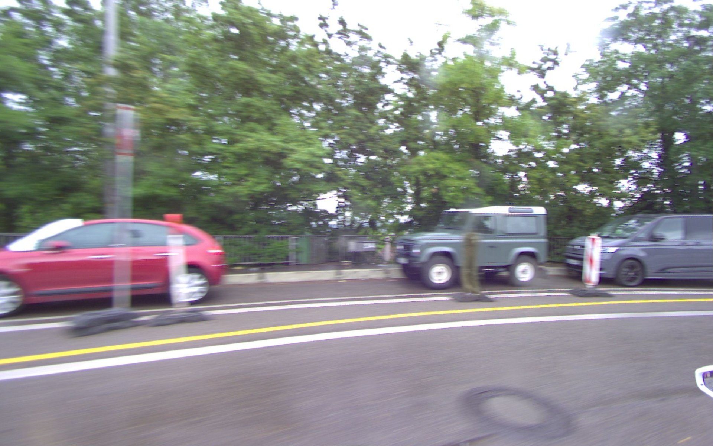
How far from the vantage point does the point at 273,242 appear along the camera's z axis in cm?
1173

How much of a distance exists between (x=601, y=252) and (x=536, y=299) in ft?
12.2

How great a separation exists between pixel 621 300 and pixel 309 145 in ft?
29.1

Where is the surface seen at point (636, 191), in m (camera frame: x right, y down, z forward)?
(12.21, -1.45, 16.12)

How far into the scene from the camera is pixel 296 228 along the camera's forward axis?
40.0 ft

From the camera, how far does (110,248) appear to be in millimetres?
5994

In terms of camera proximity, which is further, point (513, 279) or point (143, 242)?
point (513, 279)

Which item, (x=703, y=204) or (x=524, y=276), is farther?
(x=703, y=204)

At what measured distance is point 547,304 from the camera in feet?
23.0

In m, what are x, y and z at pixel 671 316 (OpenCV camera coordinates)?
(5.45, 1.52, 6.39)

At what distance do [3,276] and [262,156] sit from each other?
7.64 metres

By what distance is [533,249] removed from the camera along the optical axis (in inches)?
370

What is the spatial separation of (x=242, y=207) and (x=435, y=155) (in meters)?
6.28

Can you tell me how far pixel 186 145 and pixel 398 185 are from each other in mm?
6807

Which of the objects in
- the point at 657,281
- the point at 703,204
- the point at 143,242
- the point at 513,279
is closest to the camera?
the point at 143,242

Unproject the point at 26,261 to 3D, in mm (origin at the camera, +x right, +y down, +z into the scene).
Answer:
(-4993, 515, 5489)

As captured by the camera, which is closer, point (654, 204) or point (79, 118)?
point (79, 118)

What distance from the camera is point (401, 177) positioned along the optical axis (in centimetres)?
1303

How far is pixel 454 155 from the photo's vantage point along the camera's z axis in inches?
494

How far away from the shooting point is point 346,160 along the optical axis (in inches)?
542

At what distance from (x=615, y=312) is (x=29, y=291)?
9506mm

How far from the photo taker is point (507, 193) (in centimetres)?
1498

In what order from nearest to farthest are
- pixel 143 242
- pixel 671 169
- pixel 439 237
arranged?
pixel 143 242 < pixel 439 237 < pixel 671 169
